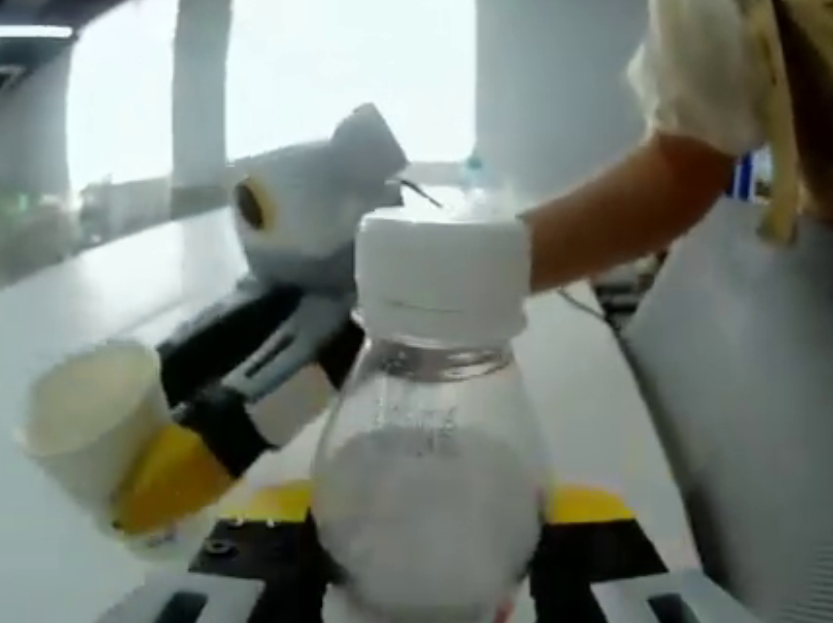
the white cap span across	22 millimeters.
the white cap camera distance	70 millimeters.
the white cap long side	32 millimeters.
